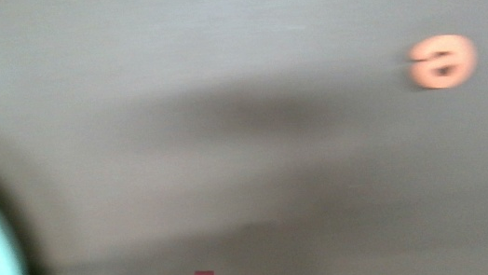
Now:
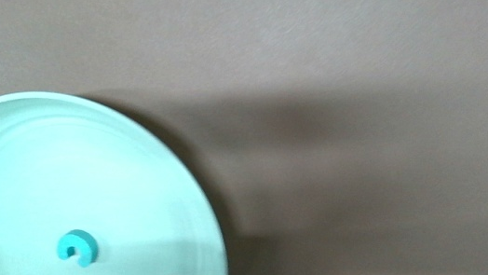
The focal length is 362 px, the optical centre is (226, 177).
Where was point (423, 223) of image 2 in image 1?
[204, 209]
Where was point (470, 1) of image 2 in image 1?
[192, 1]
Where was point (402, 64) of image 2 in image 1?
[148, 64]
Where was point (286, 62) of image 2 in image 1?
[46, 72]
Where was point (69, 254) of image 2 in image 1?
out of view
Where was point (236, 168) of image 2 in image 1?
[26, 175]
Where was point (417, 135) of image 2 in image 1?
[178, 128]
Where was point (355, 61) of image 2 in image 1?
[106, 65]
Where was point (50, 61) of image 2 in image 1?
out of view
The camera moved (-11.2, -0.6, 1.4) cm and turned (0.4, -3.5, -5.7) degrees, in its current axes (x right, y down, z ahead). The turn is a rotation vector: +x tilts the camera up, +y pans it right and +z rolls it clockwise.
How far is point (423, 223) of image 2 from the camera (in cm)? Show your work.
Match in image 1: (204, 209)
Lens distortion: small
Corrected for the turn = (204, 209) rotated by (-0.4, 3.5, 5.7) degrees = (223, 210)
Parallax in x = 223 − 423 = -200 px
Pixels from centre = 223 − 226 = -3 px
Depth = (focal length × move right − pixels from centre × move ahead) / parallax = (362 × (-11.2) − (-3) × 1.4) / (-200) = (-4054.4 − (-4.2)) / (-200) = -4050.2 / (-200) = 20.3 cm
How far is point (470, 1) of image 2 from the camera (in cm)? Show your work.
Match in image 1: (192, 1)
Lens distortion: small
Corrected for the turn = (192, 1) rotated by (-0.4, 3.5, 5.7) degrees = (232, 3)
Parallax in x = 232 − 470 = -238 px
Pixels from centre = 232 − 226 = 6 px
Depth = (focal length × move right − pixels from centre × move ahead) / parallax = (362 × (-11.2) − 6 × 1.4) / (-238) = (-4054.4 − 8.4) / (-238) = -4062.8 / (-238) = 17.1 cm
